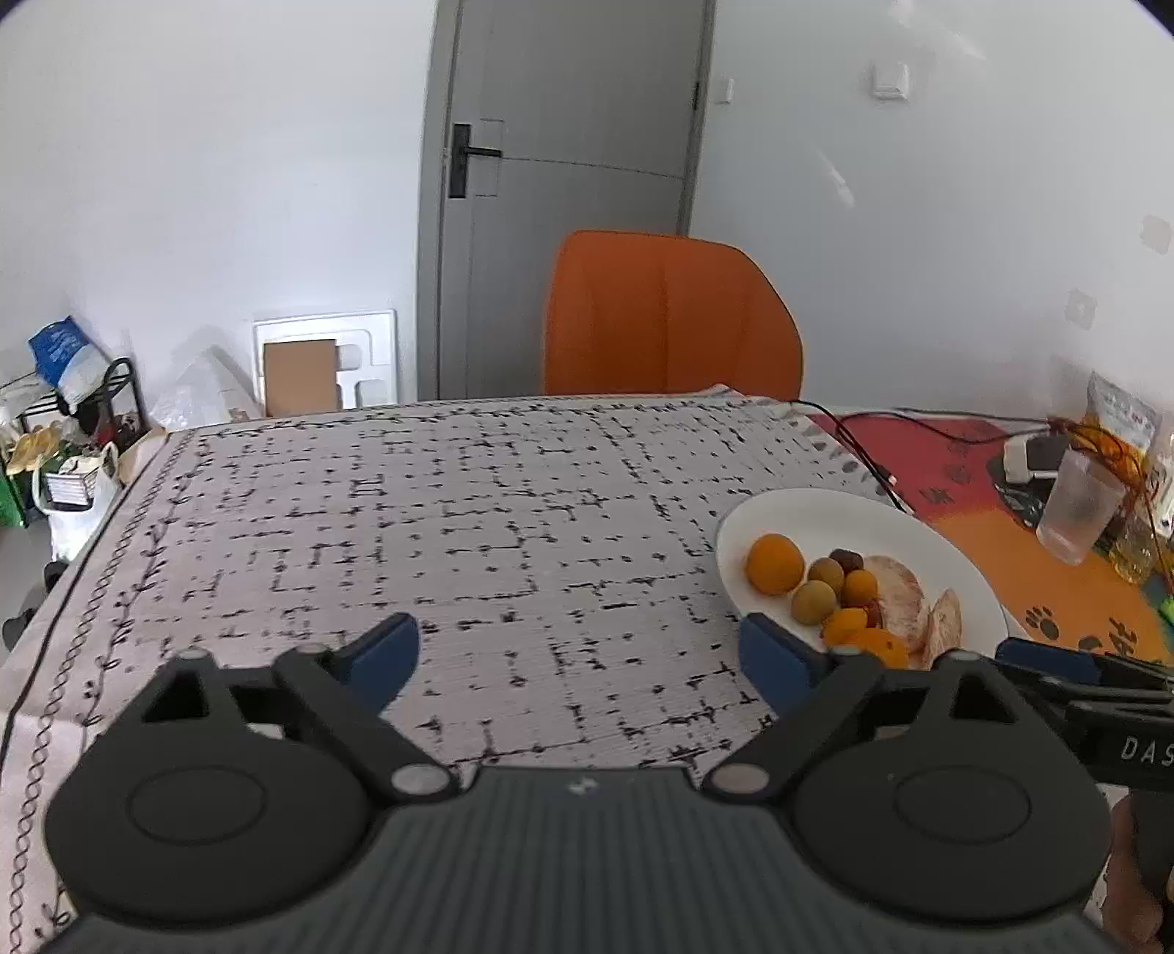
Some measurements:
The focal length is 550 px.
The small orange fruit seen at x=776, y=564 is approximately 36 millimetres in width.
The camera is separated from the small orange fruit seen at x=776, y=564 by 310 millimetres.
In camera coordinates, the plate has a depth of 368 millimetres.
